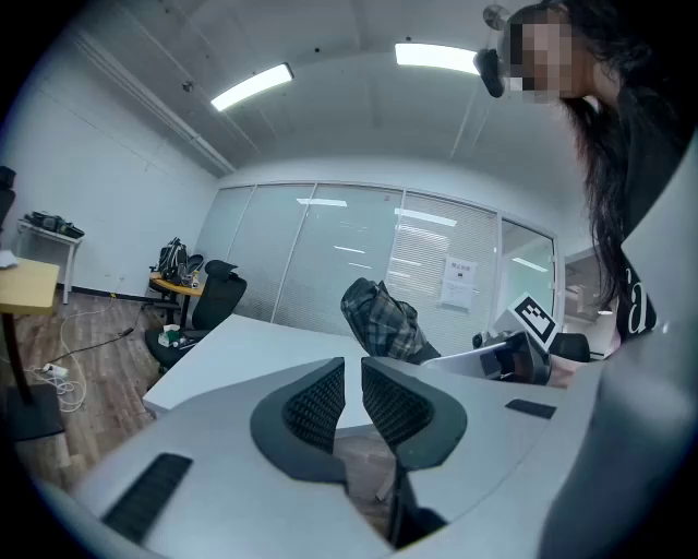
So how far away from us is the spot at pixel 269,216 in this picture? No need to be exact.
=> 1.9m
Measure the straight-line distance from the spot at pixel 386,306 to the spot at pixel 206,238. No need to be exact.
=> 3.2m
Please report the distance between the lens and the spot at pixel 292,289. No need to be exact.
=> 1.7m
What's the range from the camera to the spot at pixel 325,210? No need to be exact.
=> 1.8m
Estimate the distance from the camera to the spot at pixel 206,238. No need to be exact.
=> 2.2m
